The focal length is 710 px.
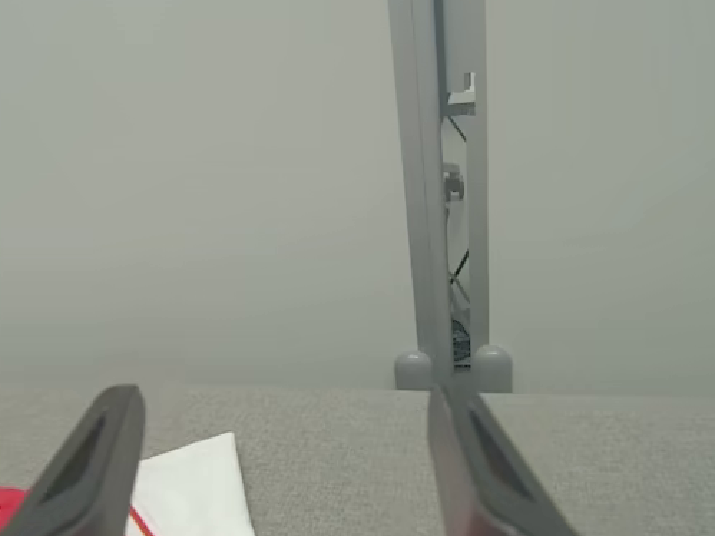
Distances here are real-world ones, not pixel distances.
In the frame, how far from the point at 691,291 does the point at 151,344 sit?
20.99 inches

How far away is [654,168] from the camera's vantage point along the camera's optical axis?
618 millimetres

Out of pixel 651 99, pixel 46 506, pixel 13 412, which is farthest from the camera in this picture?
pixel 651 99

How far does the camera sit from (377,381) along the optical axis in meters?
0.733

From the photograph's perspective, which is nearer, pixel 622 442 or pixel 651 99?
pixel 622 442

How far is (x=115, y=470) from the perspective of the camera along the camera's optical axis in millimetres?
85

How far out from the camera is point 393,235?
0.672m

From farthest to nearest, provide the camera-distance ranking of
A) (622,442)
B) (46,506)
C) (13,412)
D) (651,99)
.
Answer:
(651,99)
(13,412)
(622,442)
(46,506)

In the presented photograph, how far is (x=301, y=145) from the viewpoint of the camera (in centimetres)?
65.3

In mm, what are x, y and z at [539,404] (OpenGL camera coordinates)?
(102, -78, -409)

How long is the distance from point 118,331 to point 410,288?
12.91 inches

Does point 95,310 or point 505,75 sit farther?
point 95,310

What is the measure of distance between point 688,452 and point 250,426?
0.226 metres

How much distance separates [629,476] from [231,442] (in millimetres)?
196

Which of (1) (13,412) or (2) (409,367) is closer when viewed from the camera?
(1) (13,412)

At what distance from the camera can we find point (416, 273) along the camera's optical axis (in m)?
0.686

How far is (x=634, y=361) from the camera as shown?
0.684 metres

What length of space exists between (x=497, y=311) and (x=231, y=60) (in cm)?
33.7

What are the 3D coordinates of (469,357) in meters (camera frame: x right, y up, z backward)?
(0.111, -0.091, -0.726)

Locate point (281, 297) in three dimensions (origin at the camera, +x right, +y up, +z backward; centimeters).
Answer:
(-7.8, -3.0, -71.4)

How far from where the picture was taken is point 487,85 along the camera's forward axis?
24.35 inches

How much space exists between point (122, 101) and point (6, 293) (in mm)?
275

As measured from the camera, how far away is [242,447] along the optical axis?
0.378m
